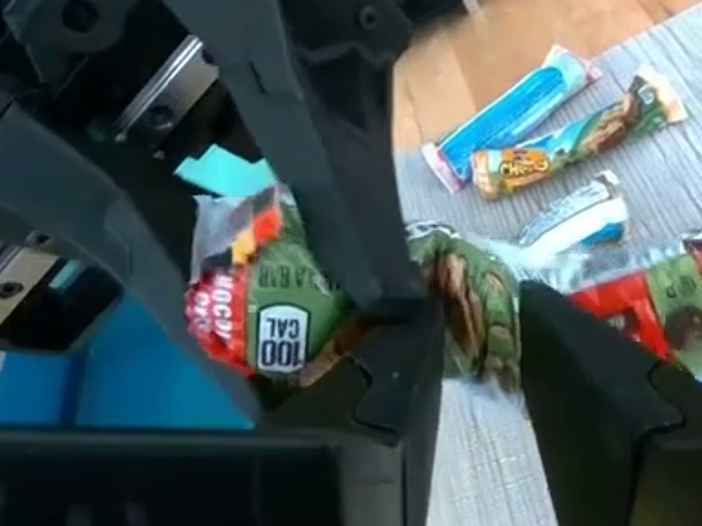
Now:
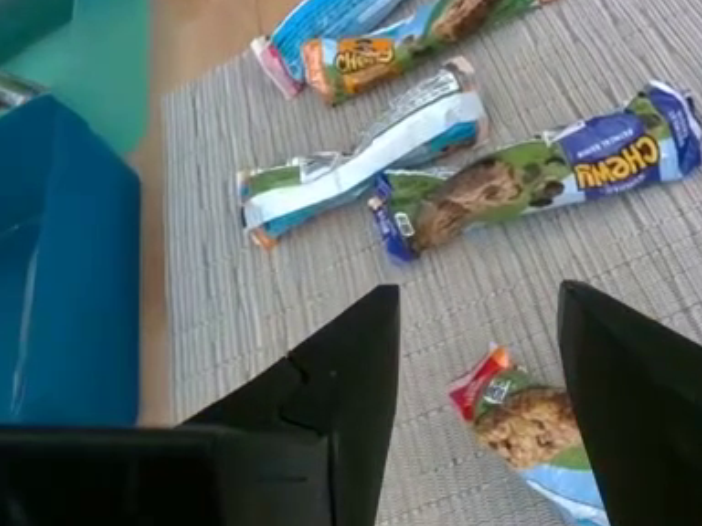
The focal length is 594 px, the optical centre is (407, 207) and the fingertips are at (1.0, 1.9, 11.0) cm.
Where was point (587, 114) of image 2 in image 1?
out of view
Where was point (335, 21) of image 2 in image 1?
[495, 134]
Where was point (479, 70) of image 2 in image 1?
[620, 179]
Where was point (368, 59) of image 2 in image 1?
[527, 167]
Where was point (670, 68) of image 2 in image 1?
out of view
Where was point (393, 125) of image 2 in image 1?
[557, 224]
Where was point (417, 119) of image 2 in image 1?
[576, 220]
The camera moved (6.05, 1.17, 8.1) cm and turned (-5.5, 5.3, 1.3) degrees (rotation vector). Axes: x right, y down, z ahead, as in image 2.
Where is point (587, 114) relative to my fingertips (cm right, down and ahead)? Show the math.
In image 1: out of view, so can't triangulate
Estimated depth ≈ 26.3 cm
Right of the camera = (x − centre x) × depth ÷ focal length = (587 − 407) × 26.3 ÷ 594 = 8.0 cm
Down from the camera = (y − centre y) × depth ÷ focal length = (114 − 207) × 26.3 ÷ 594 = -4.1 cm
Offset = (right, down, depth) − fingertips = (8.0, -4.1, 26.3) − (1.0, 1.9, 11.0) = (7.0, -6.0, 15.3) cm
Would the fingertips close on that exact spot? no
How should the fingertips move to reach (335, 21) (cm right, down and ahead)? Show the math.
In image 1: (495, 134)
Lens distortion: small
Corrected for the turn = (495, 134) rotated by (5.5, -5.3, -1.3) degrees = (438, 75)
Parallax in x = 438 − 335 = 103 px
Pixels from centre = 438 − 407 = 31 px
Depth = (focal length × move right − pixels from centre × move ahead) ÷ parallax = (594 × 6.05 − 31 × 8.1) ÷ 103 = (3593.7 − 251.1) ÷ 103 = 3342.6 ÷ 103 = 32.5 cm
Right of the camera = (x − centre x) × depth ÷ focal length = (335 − 407) × 32.5 ÷ 594 = -3.9 cm
Down from the camera = (y − centre y) × depth ÷ focal length = (21 − 207) × 32.5 ÷ 594 = -10.2 cm
Offset = (right, down, depth) − fingertips = (-3.9, -10.2, 32.5) − (1.0, 1.9, 11.0) = (-4.9, -12.1, 21.5) cm
Would the fingertips close on that exact spot? no
